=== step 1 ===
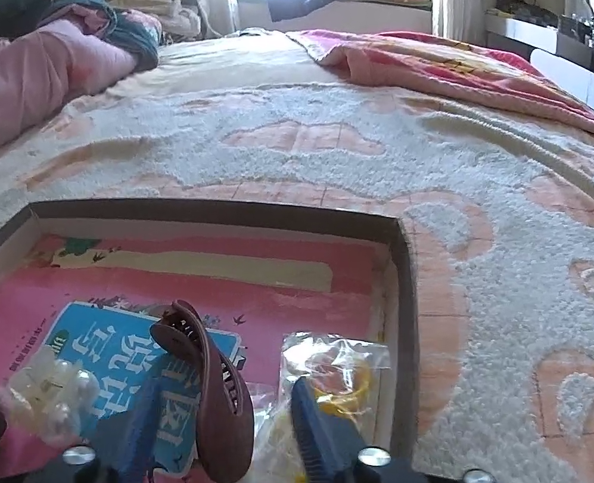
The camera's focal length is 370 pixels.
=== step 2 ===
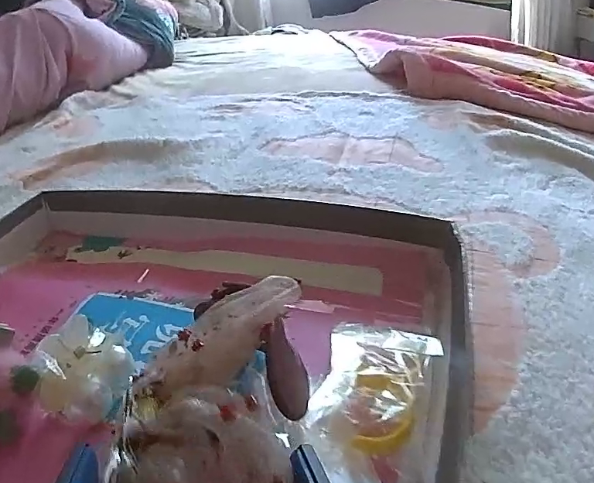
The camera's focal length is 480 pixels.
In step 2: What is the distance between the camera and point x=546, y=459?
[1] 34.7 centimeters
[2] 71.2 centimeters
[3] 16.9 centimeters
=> [3]
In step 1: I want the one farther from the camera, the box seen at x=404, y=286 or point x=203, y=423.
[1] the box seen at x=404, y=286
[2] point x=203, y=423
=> [1]
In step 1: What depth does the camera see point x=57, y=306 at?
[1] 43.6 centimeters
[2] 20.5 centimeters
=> [2]
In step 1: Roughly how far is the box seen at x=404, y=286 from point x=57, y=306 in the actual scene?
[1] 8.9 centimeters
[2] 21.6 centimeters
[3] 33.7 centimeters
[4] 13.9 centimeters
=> [2]
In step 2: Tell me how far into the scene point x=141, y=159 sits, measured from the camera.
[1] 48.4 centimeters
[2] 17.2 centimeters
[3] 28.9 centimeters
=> [1]
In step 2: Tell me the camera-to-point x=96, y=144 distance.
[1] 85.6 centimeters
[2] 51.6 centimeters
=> [2]
